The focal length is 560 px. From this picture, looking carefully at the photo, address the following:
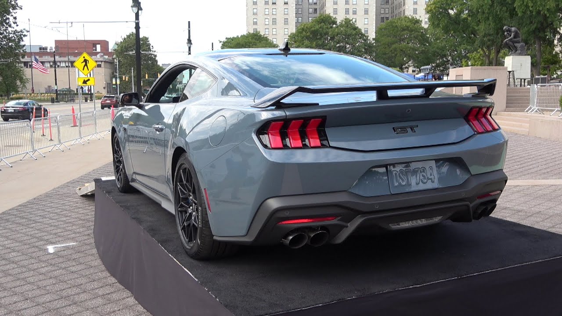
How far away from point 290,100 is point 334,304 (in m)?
1.07

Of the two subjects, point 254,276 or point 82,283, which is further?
point 82,283

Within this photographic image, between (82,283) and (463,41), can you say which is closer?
(82,283)

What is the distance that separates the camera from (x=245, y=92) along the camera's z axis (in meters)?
3.40

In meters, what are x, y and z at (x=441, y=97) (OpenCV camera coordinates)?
(0.92, -0.35, 3.21)

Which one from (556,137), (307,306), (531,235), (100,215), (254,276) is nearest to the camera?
(307,306)

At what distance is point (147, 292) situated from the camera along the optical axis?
12.7 feet

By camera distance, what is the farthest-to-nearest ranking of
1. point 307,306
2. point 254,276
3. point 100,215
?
point 100,215
point 254,276
point 307,306

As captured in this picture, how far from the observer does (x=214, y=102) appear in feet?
11.6

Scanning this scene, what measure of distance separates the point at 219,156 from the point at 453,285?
1.42m

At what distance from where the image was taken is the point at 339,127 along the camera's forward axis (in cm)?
293

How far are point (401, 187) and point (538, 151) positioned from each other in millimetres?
11896

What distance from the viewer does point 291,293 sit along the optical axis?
9.18ft

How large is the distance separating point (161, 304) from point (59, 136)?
16.0 metres

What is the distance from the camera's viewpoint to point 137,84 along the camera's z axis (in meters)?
30.3

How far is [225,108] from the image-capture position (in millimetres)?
3244

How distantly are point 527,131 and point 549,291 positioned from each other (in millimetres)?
16290

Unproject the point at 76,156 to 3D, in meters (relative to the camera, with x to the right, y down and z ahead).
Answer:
(-5.72, -0.06, 15.71)

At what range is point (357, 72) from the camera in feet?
13.2

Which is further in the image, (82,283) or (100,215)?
(100,215)

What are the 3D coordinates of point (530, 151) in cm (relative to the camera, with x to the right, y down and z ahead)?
(603, -16, 1357)

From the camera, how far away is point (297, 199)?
2785 millimetres

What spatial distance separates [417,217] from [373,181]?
1.11 ft
